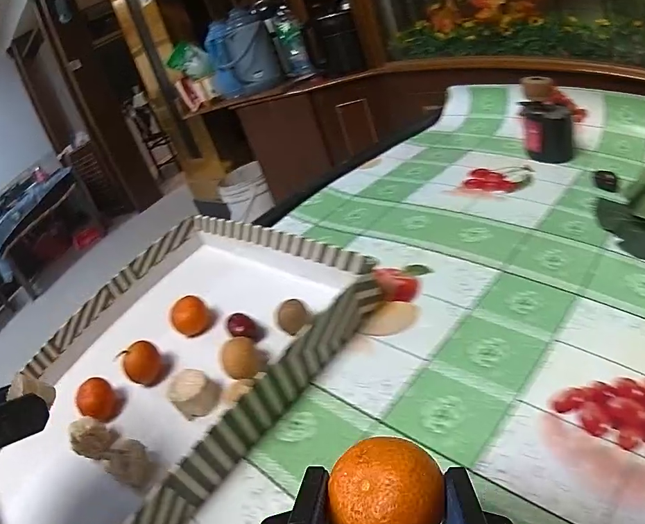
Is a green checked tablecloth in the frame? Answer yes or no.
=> Yes
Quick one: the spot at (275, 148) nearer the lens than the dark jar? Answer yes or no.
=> No
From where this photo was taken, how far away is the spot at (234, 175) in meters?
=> 2.096
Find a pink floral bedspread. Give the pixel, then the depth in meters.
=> Not in the image
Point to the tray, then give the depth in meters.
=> (264, 414), 0.228 meters
